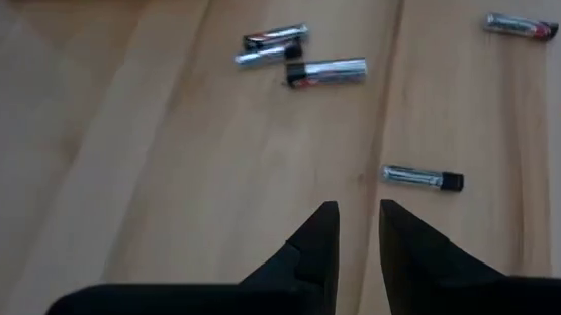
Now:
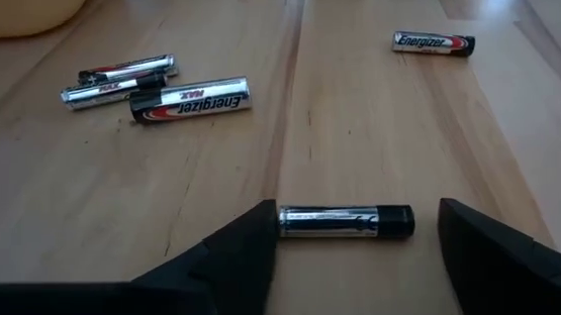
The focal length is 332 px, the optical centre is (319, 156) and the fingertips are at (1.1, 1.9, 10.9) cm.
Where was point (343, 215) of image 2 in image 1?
[421, 176]
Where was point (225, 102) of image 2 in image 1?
[349, 78]
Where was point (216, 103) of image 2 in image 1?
[343, 79]
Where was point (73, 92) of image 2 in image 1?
[243, 57]
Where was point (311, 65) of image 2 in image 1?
[412, 40]
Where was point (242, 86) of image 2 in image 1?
[362, 66]
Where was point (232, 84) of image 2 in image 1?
[355, 63]
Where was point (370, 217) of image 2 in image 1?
[437, 179]
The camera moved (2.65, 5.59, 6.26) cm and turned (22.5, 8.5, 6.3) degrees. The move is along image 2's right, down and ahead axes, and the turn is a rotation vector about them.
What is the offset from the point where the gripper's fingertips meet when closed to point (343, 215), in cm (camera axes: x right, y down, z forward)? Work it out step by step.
Same point in image 1: (421, 176)
Lens distortion: small
With the camera's turn undone = (421, 176) rotated by (-22.5, -8.5, -6.3) degrees = (385, 304)
Parallax in y = 304 - 215 = 89 px
Pixels from centre = 304 - 156 = 148 px
Depth = (focal length * move down - pixels from centre * move ahead) / parallax = (332 * 5.59 - 148 * 6.26) / 89 = (1855.88 - 926.48) / 89 = 929.4 / 89 = 10.4 cm
Right of the camera = (x - centre x) * depth / focal length = (343 - 319) * 10.4 / 332 = 0.8 cm
Down from the camera = (y - centre y) * depth / focal length = (215 - 156) * 10.4 / 332 = 1.8 cm
Offset = (right, down, depth) - fingertips = (0.8, 1.8, 10.4) - (1.1, 1.9, 10.9) = (-0.3, -0.1, -0.5) cm
Between the fingers? yes
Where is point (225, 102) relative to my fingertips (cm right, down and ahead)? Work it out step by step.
Same point in image 1: (349, 78)
Lens distortion: small
With the camera's turn undone = (349, 78) rotated by (-22.5, -8.5, -6.3) degrees = (298, 210)
Parallax in y = 210 - 102 = 108 px
Pixels from centre = 210 - 156 = 54 px
Depth = (focal length * move down - pixels from centre * move ahead) / parallax = (332 * 5.59 - 54 * 6.26) / 108 = (1855.88 - 338.04) / 108 = 1517.84 / 108 = 14.1 cm
Right of the camera = (x - centre x) * depth / focal length = (225 - 319) * 14.1 / 332 = -4.0 cm
Down from the camera = (y - centre y) * depth / focal length = (102 - 156) * 14.1 / 332 = -2.3 cm
Offset = (right, down, depth) - fingertips = (-4.0, -2.3, 14.1) - (1.1, 1.9, 10.9) = (-5.1, -4.2, 3.2) cm
Between the fingers? no
